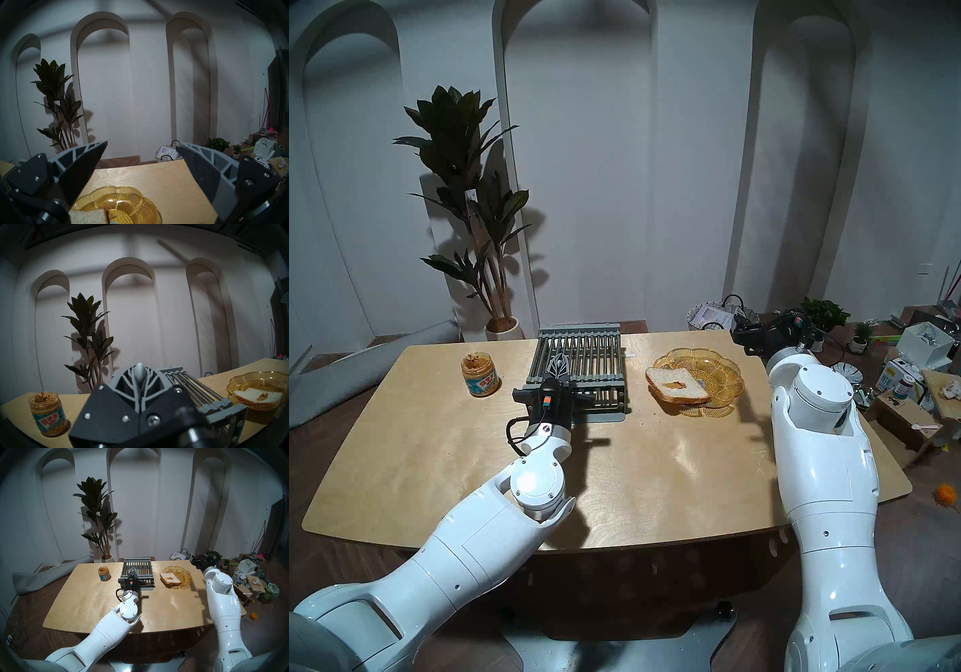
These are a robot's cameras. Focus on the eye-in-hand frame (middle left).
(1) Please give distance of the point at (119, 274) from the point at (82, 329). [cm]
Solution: roughly 111.0 centimeters
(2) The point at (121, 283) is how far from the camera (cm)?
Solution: roughly 172.9 centimeters
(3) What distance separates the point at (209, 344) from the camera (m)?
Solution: roughly 1.784 meters
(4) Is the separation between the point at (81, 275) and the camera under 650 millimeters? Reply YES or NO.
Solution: NO
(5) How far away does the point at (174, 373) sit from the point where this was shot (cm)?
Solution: roughly 29.7 centimeters
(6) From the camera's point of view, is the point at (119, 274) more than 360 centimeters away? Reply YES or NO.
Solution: NO
